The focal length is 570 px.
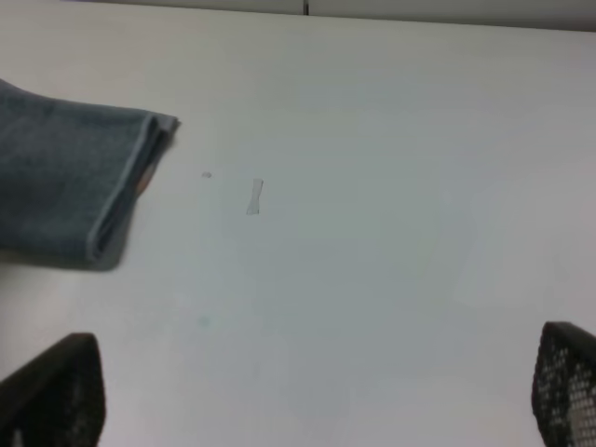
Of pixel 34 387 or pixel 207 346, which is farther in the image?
pixel 207 346

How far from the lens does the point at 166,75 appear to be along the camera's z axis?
0.581 m

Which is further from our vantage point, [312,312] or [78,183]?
[78,183]

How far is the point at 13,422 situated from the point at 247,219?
0.389 metres

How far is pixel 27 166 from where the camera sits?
1.624 feet

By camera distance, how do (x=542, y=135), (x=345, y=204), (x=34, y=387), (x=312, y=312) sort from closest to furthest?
(x=34, y=387), (x=312, y=312), (x=345, y=204), (x=542, y=135)

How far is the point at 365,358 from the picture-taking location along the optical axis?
1.289ft

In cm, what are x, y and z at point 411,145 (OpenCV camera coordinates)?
(10.1, -7.2, 51.9)

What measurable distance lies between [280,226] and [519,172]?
21.5cm

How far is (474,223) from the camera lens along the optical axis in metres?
0.465

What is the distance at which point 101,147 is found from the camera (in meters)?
0.509

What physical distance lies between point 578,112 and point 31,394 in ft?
1.863

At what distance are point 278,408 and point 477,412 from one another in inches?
5.05

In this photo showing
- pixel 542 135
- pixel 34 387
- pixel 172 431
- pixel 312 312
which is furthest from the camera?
pixel 542 135

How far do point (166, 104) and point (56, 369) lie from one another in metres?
0.492

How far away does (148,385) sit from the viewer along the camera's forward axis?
0.383 meters

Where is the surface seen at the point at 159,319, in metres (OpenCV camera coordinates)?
(-0.102, 0.069, 0.412)

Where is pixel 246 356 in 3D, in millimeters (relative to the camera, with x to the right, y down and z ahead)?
(-38, 92, 395)

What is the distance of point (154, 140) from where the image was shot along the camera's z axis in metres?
0.516

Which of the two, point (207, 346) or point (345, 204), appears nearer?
point (207, 346)

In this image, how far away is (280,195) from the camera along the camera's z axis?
48.4 cm

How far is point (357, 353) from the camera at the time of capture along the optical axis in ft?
1.297

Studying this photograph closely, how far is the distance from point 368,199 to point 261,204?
9.1cm
